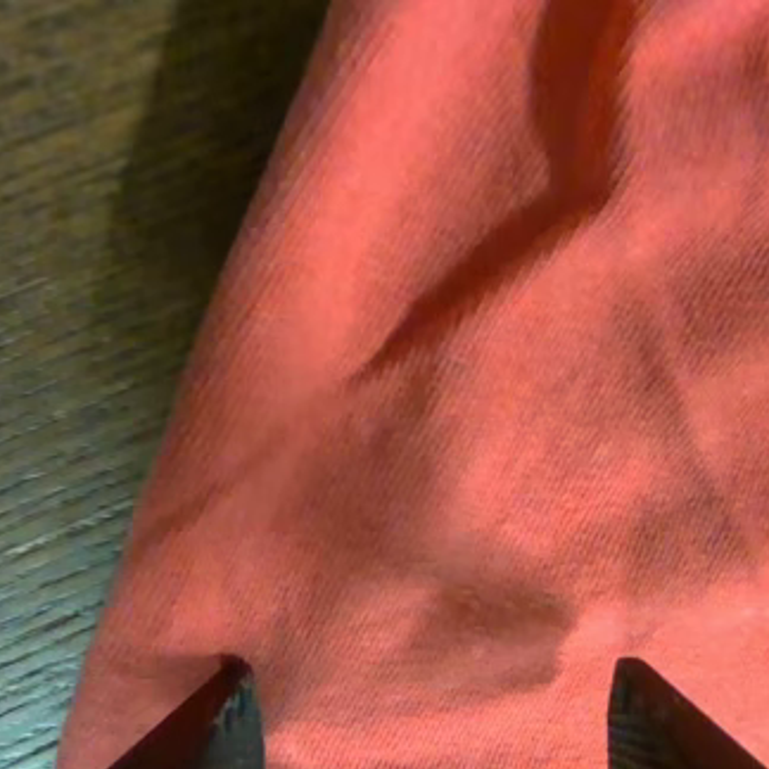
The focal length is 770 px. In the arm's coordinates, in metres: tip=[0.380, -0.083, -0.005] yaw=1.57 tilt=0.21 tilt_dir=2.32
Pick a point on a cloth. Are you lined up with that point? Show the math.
Cloth: pixel (675, 357)
Going straight down, the gripper lands at: (423, 668)
Gap right in the image ~ 0.031 m
Gap up in the image ~ 0.040 m
Image right, in the arm's axes = (cos(yaw), sin(yaw)) = (cos(1.57), sin(1.57)) = (0.001, 1.000)
Image up, in the arm's axes = (-sin(yaw), cos(yaw)) = (-1.000, 0.001)
Move = gap right * image right + gap up * image up = 0.031 * (0.001, 1.000) + 0.040 * (-1.000, 0.001) = (-0.040, 0.031) m
Goal = tip + move = (0.380, -0.083) + (-0.040, 0.031) = (0.340, -0.052) m
Length of the move = sqrt((-0.040)**2 + 0.031**2) = 0.051 m
Lined up (within 0.02 m)? 0.051 >= 0.02, so no
